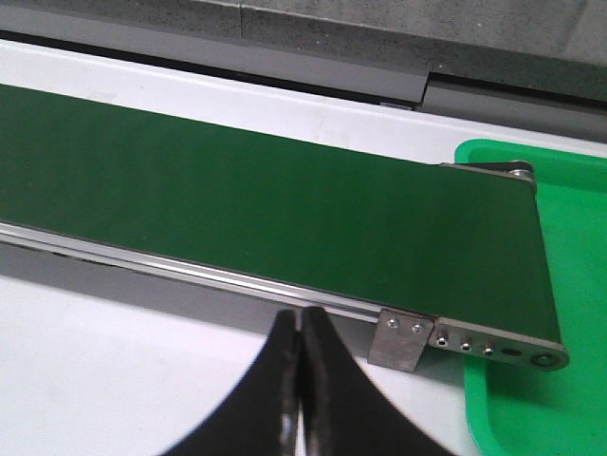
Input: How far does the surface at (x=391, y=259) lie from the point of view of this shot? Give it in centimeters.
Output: I'd estimate 32.0 cm.
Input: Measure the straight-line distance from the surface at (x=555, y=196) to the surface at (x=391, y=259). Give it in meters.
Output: Looks like 0.251 m.
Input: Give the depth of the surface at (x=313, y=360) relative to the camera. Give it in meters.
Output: Roughly 0.087 m.
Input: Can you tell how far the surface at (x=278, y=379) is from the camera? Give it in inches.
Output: Its depth is about 3.2 in.
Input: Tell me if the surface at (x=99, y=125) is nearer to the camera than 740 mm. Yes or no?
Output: yes
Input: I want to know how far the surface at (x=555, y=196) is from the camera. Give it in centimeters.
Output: 47.2 cm from the camera.
